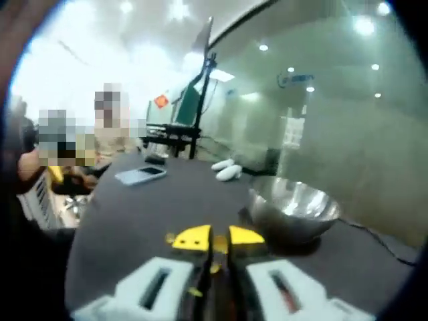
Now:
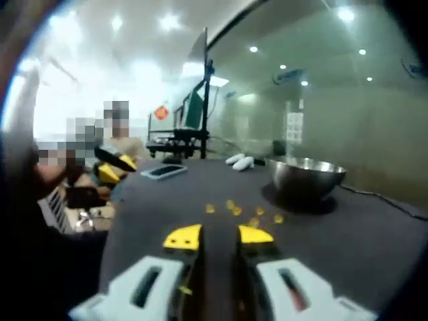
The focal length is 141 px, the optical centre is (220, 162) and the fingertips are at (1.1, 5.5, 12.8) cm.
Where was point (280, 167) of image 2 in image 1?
[258, 203]
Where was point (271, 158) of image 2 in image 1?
[254, 182]
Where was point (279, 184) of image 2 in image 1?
[255, 221]
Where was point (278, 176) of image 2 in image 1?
[255, 213]
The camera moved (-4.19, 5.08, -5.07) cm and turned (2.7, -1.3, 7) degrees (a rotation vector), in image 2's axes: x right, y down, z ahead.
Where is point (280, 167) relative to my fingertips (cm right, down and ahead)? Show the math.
In image 1: (258, 203)
Lens distortion: small
Without the rotation = (258, 203) rotated by (-2.7, 1.3, -7) degrees = (267, 205)
Parallax in y = 205 − 167 = 38 px
Pixels from centre = 205 − 162 = 43 px
Depth = (focal length × move down − pixels from centre × move ahead) ÷ parallax = (141 × 5.08 − 43 × (-5.07)) ÷ 38 = (716.28 − (-218.01)) ÷ 38 = 934.29 ÷ 38 = 24.6 cm
Right of the camera ≈ 11.2 cm
Down from the camera ≈ 1.0 cm
Offset = (right, down, depth) − fingertips = (11.2, 1.0, 24.6) − (1.1, 5.5, 12.8) = (10.1, -4.5, 11.8) cm
Would the fingertips close on that exact spot? no
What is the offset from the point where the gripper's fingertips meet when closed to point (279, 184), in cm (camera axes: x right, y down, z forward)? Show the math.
In image 1: (255, 221)
Lens distortion: small
Without the rotation = (255, 221) rotated by (-2.7, 1.3, -7) degrees = (267, 224)
Parallax in y = 224 − 184 = 40 px
Pixels from centre = 224 − 162 = 62 px
Depth = (focal length × move down − pixels from centre × move ahead) ÷ parallax = (141 × 5.08 − 62 × (-5.07)) ÷ 40 = (716.28 − (-314.34)) ÷ 40 = 1030.62 ÷ 40 = 25.8 cm
Right of the camera ≈ 11.6 cm
Down from the camera ≈ 4.5 cm
Offset = (right, down, depth) − fingertips = (11.6, 4.5, 25.8) − (1.1, 5.5, 12.8) = (10.5, -1.0, 13.0) cm
Would the fingertips close on that exact spot? no
